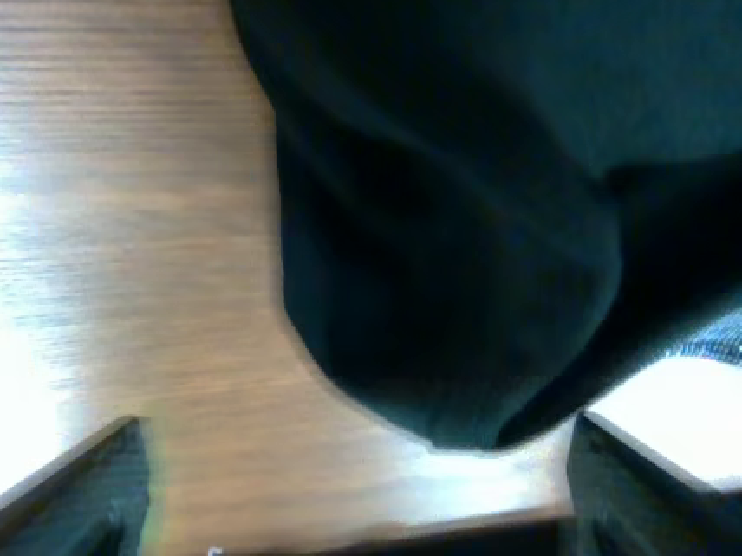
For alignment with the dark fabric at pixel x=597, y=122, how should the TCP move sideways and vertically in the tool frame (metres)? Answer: right by 0.05 m; up by 0.04 m
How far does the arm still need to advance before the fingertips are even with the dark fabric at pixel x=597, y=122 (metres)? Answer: 0.04 m
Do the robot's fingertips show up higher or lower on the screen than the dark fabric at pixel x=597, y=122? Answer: lower
